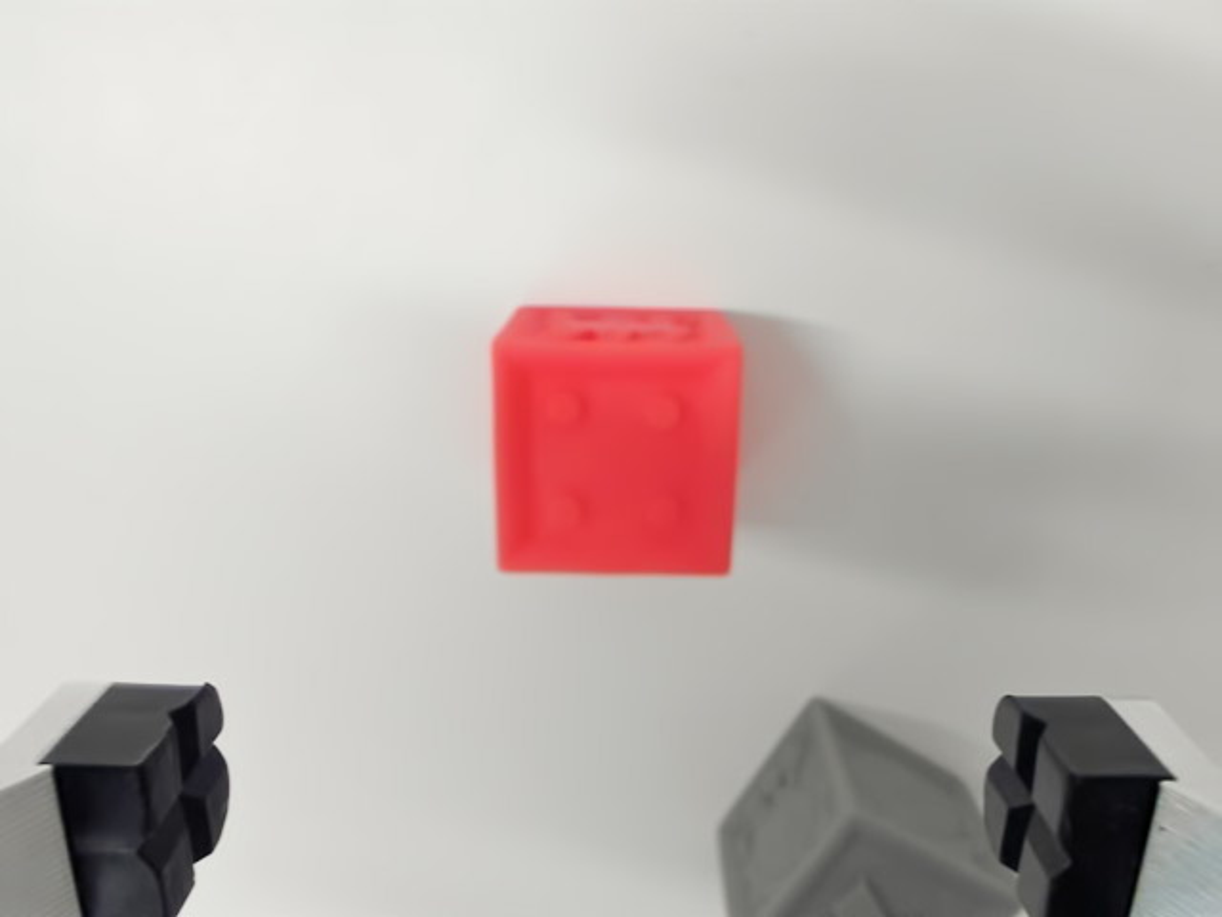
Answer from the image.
Which of the grey cube located at [850, 826] or the red cube located at [617, 400] would a right-to-left scan of the image pass over second?
1: the grey cube
2: the red cube
2
Which direction should a lid resting on the grey cube located at [850, 826] be shifted in the image to cover the red cube located at [617, 400] instead, left or right?
1: left
2: right
1
If the gripper ignored the item closer to the image's bottom edge, which of the red cube located at [617, 400] or the grey cube located at [850, 826] would it pick?
1: the red cube
2: the grey cube
1
